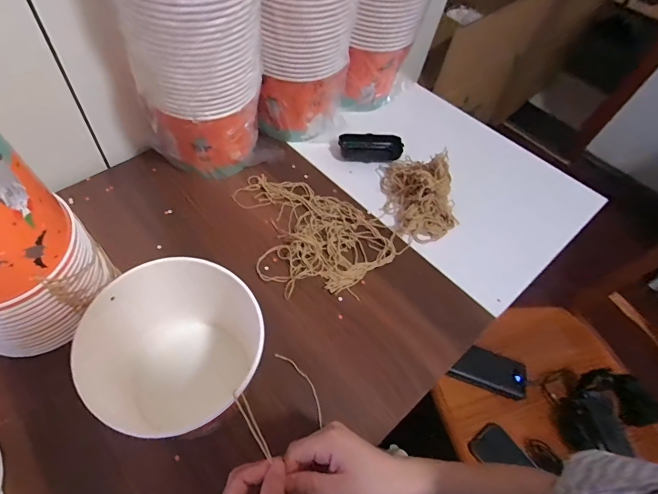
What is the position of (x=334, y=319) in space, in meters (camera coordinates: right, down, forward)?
(0.006, 0.097, 0.512)

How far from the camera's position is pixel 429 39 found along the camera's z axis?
1.09m

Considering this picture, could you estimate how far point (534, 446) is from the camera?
75.1cm

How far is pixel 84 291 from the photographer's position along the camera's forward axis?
0.42 m

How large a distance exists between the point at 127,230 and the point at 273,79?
1.054 feet

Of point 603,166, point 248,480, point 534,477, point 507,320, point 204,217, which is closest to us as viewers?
point 248,480

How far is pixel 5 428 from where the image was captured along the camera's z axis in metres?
0.38

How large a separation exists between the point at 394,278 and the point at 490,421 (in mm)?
411

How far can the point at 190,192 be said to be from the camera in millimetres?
596

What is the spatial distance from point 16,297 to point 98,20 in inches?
13.62

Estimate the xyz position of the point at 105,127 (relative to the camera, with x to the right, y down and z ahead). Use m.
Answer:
(-0.357, -0.191, 0.575)

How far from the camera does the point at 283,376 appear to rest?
453mm

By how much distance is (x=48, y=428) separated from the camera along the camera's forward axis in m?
0.38

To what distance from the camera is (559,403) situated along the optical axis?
0.81 m

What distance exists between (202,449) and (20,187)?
31.7 cm

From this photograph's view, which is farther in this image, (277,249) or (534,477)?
(277,249)

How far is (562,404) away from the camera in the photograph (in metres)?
0.81

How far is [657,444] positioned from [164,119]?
107.7 cm

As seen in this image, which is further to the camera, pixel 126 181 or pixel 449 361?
pixel 126 181

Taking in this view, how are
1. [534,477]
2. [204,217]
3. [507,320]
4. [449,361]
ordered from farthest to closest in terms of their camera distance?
[507,320], [204,217], [449,361], [534,477]

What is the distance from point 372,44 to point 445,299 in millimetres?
434

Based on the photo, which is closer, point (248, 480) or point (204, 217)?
point (248, 480)

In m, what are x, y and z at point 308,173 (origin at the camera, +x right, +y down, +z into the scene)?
(-0.037, -0.128, 0.658)
